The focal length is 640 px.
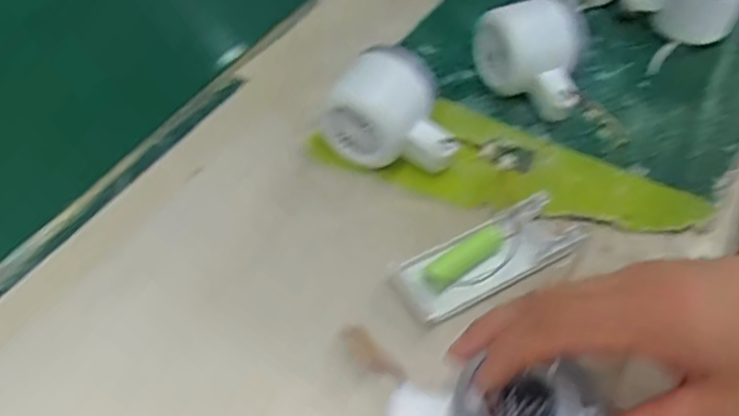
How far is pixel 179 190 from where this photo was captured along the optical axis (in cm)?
38.3

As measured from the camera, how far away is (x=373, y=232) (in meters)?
0.374

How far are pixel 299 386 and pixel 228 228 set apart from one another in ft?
0.346

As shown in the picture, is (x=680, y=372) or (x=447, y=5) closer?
(x=680, y=372)

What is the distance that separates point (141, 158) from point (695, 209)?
0.338 m

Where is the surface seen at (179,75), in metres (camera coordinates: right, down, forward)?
(-0.305, -0.213, 1.032)

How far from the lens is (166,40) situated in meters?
1.001

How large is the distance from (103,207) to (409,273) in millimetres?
180

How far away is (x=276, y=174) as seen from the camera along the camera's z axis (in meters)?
0.394

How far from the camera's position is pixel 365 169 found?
1.302 feet

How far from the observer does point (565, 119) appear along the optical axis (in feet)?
1.364

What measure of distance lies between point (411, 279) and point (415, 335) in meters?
0.033

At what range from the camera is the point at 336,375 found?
0.311 m

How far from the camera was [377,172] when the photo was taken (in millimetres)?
395

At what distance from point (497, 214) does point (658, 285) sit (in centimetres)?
13.2

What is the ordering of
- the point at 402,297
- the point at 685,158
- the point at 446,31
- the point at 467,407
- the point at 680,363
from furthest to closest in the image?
the point at 446,31
the point at 685,158
the point at 402,297
the point at 467,407
the point at 680,363

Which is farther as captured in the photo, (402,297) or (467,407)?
(402,297)

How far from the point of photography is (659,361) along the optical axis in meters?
0.230

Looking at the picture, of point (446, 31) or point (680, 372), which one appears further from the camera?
point (446, 31)

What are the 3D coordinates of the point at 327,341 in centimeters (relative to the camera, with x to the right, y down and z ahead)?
(-2.1, 6.8, 32.7)

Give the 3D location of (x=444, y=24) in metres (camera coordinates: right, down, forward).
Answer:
(0.059, -0.144, 0.506)

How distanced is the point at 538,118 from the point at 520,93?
0.021 meters

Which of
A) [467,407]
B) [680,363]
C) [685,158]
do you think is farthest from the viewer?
[685,158]
